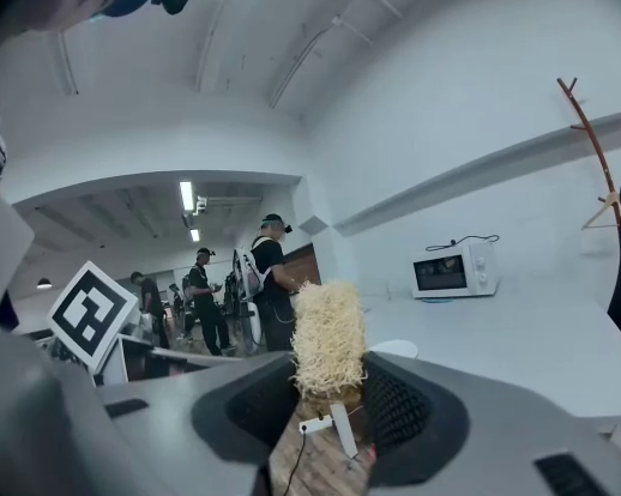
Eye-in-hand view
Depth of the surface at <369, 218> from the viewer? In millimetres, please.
1706 mm.
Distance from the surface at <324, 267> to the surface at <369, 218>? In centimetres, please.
77.8 cm.
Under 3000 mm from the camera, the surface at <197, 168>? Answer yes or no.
Yes.
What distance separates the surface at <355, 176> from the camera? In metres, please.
1.617 m.
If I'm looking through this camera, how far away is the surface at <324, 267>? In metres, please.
2.103 m.
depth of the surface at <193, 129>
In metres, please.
1.492 m.
